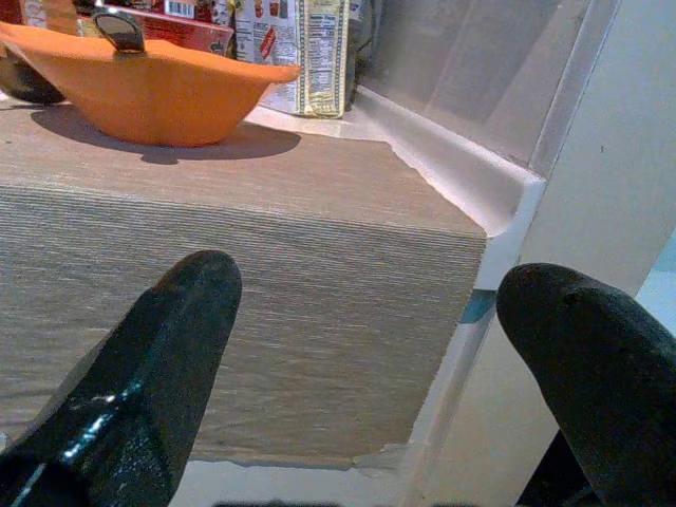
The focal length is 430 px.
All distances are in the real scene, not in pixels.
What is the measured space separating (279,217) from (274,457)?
0.664 feet

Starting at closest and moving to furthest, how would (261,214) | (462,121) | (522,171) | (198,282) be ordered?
(198,282) < (261,214) < (522,171) < (462,121)

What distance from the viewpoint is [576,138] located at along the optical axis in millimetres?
223

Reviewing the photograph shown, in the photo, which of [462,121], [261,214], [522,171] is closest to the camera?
[261,214]

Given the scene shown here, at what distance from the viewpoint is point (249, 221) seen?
0.716ft

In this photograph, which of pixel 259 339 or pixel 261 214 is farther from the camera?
pixel 259 339

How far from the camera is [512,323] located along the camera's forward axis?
99mm

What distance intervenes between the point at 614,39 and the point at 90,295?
0.293 meters

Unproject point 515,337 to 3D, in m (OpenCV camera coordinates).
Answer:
(0.041, 0.020, 0.098)

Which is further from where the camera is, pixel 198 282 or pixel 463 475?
pixel 463 475

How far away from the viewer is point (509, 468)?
13.97 inches

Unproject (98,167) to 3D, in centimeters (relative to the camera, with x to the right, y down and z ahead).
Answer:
(-13.3, -4.6, 23.6)

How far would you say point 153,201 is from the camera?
209mm

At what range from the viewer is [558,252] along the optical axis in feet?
0.839

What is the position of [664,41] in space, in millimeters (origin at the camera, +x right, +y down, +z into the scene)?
(158, -100, 205)

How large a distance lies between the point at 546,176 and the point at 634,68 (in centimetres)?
6.4

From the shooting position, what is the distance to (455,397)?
0.310 meters

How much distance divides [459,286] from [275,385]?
0.134m

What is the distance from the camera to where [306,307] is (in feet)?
0.808

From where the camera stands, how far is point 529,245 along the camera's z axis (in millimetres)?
250

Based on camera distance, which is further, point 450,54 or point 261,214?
point 450,54

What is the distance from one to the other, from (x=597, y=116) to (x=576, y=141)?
0.015m

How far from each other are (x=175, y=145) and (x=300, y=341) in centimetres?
16.3
